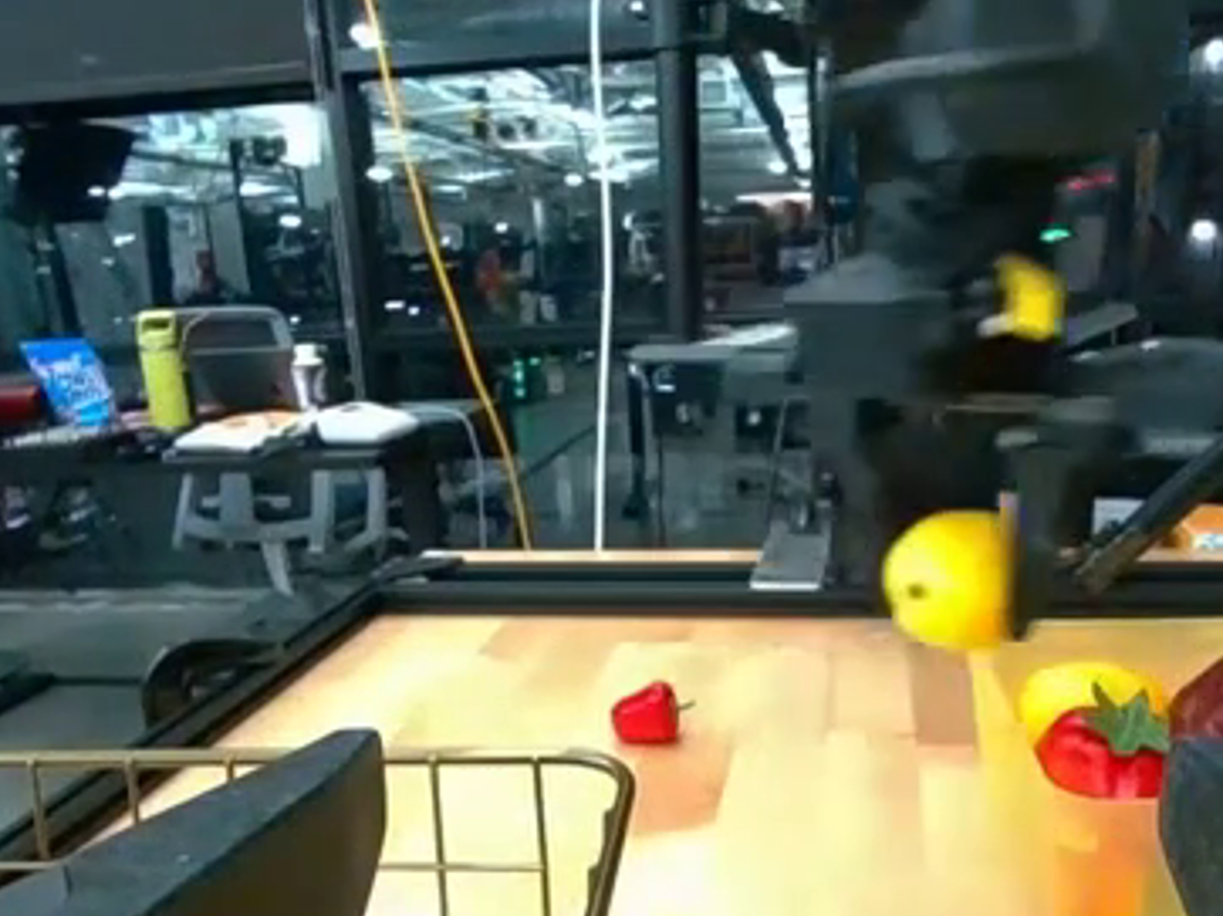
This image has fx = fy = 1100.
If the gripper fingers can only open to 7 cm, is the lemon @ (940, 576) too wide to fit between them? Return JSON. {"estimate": false}
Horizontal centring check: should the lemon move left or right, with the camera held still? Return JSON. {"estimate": "left"}
